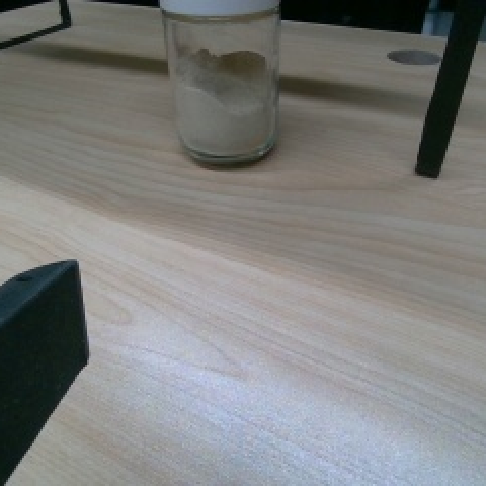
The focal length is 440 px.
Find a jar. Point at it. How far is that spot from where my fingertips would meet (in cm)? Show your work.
Where the fingertips would meet: pixel (291, 268), depth ~ 11.2 cm
Jar: pixel (223, 96), depth ~ 22.6 cm
Forward = object depth - fingertip depth = 22.6 - 11.2 = 11.4 cm
Right of the fingertips ~ -2.6 cm
Down from the fingertips ~ -8.2 cm
Total distance = sqrt(forward**2 + right**2 + down**2) = sqrt(11.4**2 + (-2.6)**2 + (-8.2)**2) = 14.3 cm
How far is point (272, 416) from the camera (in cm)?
13.8
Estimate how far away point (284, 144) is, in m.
0.28
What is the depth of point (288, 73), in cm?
38.1
